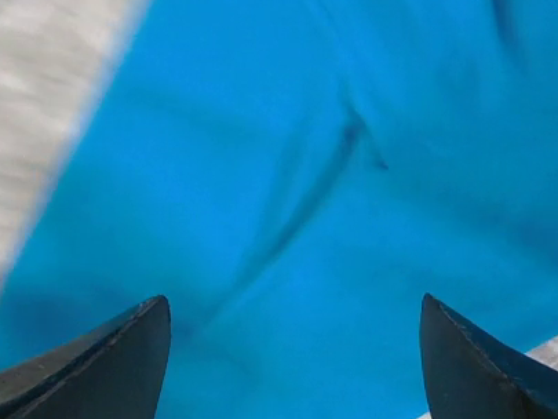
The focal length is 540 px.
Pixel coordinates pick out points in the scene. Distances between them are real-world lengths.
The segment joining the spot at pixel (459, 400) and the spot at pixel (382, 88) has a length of 13.4 cm.
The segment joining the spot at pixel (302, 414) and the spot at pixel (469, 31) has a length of 18.7 cm.
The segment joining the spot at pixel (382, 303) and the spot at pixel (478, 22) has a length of 11.7 cm.
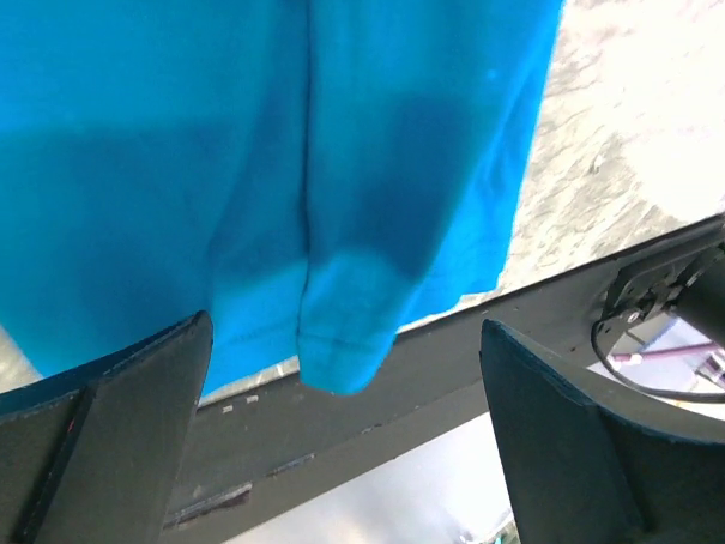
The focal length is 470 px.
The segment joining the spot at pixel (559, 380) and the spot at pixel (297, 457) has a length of 18.9 cm.
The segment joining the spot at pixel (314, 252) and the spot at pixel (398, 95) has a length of 5.9 cm.
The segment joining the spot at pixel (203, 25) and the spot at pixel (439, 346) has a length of 19.4 cm.
